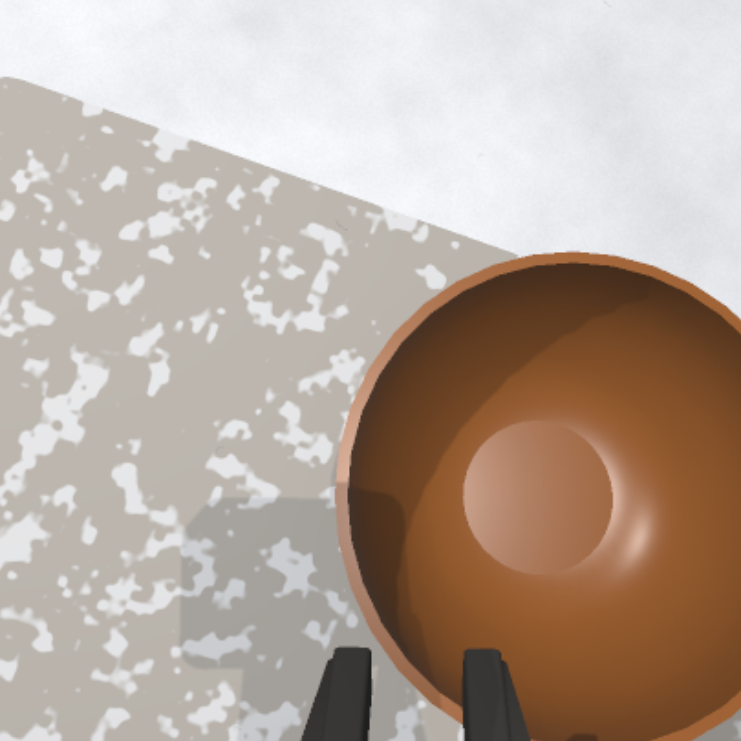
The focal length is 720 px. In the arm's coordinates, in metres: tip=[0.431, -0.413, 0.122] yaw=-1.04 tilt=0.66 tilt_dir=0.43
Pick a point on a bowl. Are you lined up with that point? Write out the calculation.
Bowl: pixel (584, 502)
Spot straight below the gripper: (392, 600)
Offset right in the image ≈ 0.061 m
Offset up in the image ≈ 0.027 m
Image right, in the arm's axes = (cos(yaw), sin(yaw)) = (cos(-1.04), sin(-1.04)) = (0.506, -0.862)
Image up, in the arm's axes = (-sin(yaw), cos(yaw)) = (0.862, 0.506)
Move = offset right × image right + offset up × image up = 0.061 × (0.506, -0.862) + 0.027 × (0.862, 0.506) = (0.054, -0.039) m
Goal = tip + move = (0.431, -0.413) + (0.054, -0.039) = (0.485, -0.452) m
Length of the move = √(0.054² + (-0.039)²) = 0.067 m
Lined up (within 0.02 m)? 0.067 ≥ 0.02, so no
